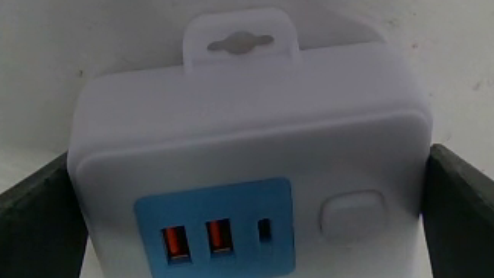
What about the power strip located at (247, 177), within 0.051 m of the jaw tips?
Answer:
Yes.
